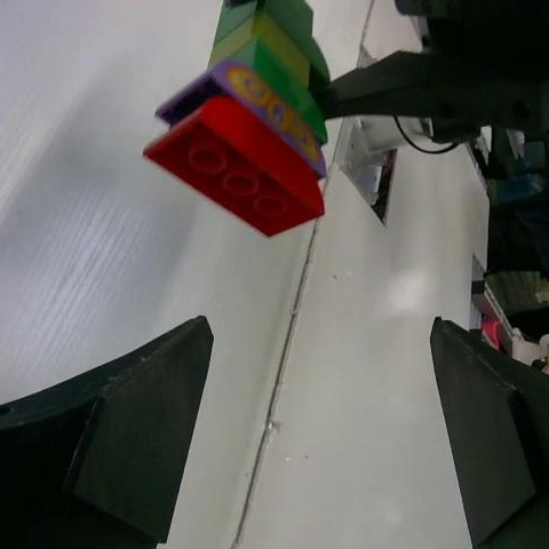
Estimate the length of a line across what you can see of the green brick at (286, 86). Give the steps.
Real size ≈ 4.5 cm
Edges: (243, 47), (324, 121)
Size in pixels = √((324 - 243)² + (121 - 47)²) = 110 px
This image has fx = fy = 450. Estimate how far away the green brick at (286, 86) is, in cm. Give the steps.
Depth = focal length × real size / size in pixels = 450 × 4.5 / 110 = 18.4 cm
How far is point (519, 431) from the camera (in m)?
0.079
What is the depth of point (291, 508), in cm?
37.7
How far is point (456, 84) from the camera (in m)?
0.179
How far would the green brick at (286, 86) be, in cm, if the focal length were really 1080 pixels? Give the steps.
Depth = focal length × real size / size in pixels = 1080 × 4.5 / 110 = 44.2 cm
